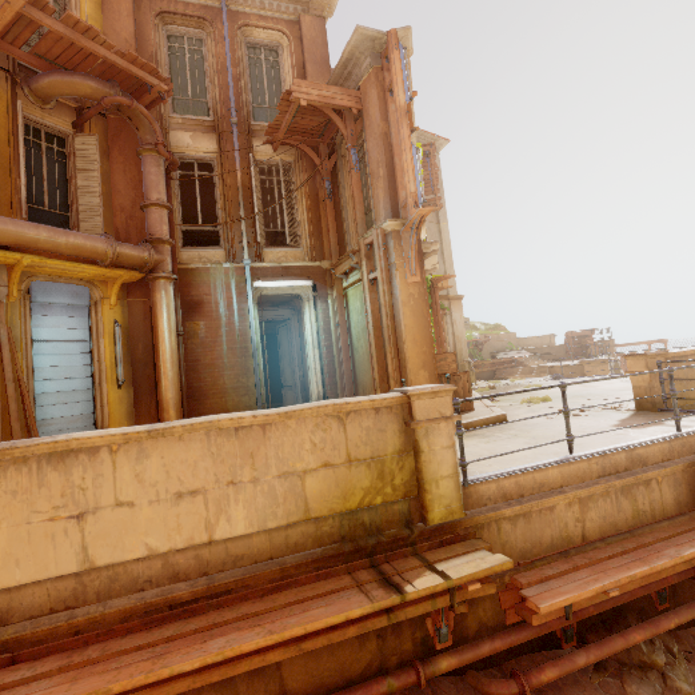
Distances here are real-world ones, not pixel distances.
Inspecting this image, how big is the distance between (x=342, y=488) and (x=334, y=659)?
1.59 metres

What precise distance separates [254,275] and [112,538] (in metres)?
8.73

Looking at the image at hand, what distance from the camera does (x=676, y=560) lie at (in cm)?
486

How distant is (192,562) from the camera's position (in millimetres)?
4041

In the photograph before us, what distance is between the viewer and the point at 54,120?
32.8ft

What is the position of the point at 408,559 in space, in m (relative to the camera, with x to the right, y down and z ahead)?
(0.63, 2.18, 4.46)

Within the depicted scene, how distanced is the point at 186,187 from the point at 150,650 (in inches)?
581

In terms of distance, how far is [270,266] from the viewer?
39.1 feet

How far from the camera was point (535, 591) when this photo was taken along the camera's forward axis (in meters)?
4.55

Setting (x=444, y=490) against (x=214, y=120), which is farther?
(x=214, y=120)

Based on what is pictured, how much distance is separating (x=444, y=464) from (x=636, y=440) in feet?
10.6

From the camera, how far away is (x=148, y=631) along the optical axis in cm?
368

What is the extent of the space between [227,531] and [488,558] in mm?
2580

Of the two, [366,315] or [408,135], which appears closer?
[408,135]

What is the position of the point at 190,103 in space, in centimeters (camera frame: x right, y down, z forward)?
(-454, -707, 1215)

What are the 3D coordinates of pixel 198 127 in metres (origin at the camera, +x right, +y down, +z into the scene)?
(-4.24, -6.27, 11.96)

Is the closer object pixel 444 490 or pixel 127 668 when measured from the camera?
pixel 127 668

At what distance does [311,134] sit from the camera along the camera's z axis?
1216 centimetres

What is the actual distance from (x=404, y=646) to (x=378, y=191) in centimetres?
887

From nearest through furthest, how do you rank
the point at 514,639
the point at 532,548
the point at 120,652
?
the point at 120,652
the point at 514,639
the point at 532,548

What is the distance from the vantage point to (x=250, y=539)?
4.22 m

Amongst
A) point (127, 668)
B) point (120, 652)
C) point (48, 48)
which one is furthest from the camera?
point (48, 48)

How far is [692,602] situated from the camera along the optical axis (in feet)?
17.8
